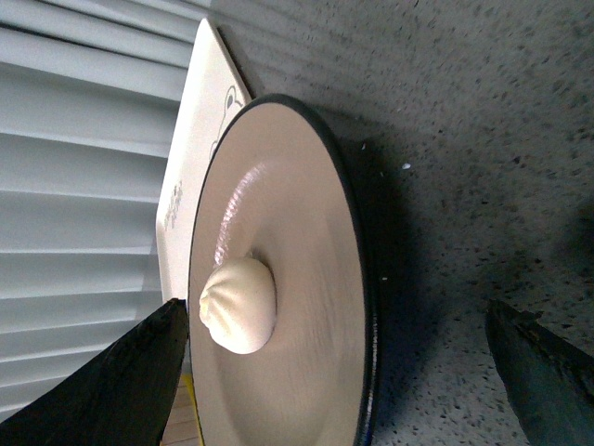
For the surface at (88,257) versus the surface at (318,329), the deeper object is the surface at (88,257).
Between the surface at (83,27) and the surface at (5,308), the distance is 67 cm.
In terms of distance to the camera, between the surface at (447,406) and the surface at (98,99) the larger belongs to the surface at (98,99).
